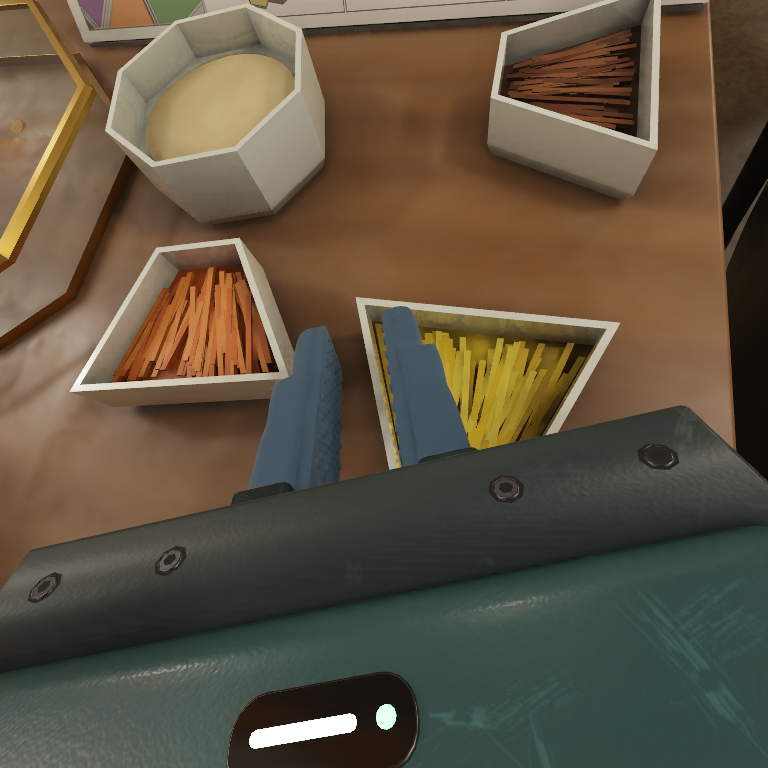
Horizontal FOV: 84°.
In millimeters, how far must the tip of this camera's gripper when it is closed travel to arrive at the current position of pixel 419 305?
36

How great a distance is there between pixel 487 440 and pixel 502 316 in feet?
0.160

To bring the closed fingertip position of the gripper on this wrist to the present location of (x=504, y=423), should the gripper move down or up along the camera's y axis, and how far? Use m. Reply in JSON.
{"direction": "down", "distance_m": 0.031}

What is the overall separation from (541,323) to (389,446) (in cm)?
7.5

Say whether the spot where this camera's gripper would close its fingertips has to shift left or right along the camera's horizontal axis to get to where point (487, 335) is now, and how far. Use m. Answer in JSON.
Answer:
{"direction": "right", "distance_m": 0.053}

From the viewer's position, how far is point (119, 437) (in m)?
0.217

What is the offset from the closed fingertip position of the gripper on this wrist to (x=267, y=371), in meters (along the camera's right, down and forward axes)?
(-0.044, 0.010, 0.038)

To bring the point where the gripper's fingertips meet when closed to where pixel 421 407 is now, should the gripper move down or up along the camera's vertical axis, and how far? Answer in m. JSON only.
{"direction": "down", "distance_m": 0.021}

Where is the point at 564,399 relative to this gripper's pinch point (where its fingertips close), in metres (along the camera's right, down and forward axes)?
(0.076, 0.021, 0.008)

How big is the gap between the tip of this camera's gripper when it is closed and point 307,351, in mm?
25

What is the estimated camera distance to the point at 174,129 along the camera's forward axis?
236mm

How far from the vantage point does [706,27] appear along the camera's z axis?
0.774ft

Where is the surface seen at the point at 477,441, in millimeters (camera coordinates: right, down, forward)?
(36, 22, 165)

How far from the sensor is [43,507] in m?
0.212

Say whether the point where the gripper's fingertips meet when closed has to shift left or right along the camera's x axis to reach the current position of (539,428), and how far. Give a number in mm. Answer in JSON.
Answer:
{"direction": "right", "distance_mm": 68}

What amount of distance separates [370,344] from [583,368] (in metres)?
0.082

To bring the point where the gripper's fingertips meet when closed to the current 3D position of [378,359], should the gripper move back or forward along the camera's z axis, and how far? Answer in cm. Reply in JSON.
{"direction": "forward", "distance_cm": 3.0}

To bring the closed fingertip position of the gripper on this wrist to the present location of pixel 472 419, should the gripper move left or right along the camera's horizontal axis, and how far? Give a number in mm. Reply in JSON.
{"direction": "right", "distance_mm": 43}

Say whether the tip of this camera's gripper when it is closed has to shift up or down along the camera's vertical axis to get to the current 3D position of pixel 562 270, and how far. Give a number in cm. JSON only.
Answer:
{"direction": "up", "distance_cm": 4.0}

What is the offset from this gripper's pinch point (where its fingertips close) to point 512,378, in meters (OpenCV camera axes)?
(0.060, 0.013, 0.019)
